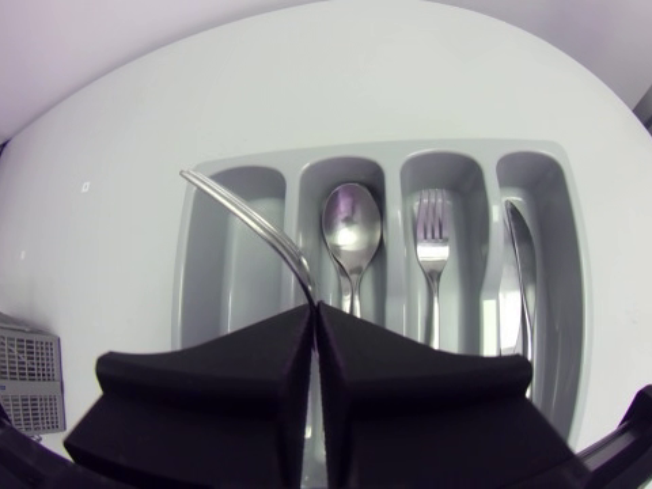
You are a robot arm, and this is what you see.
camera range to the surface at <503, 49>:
0.259m.
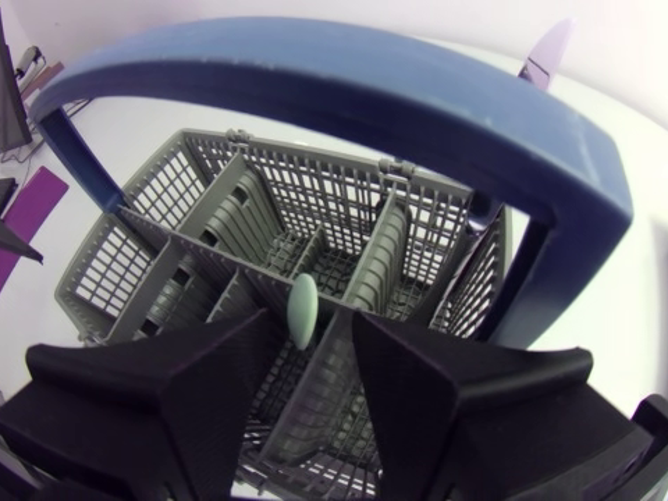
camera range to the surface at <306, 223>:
0.230m.
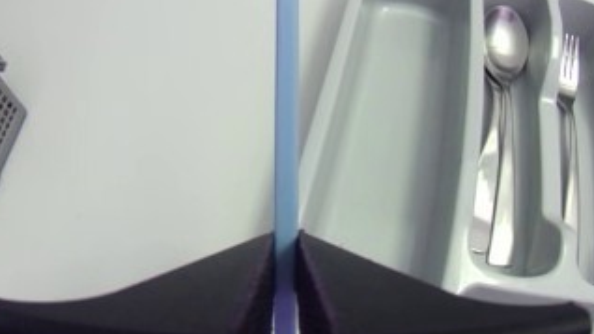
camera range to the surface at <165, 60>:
0.322m.
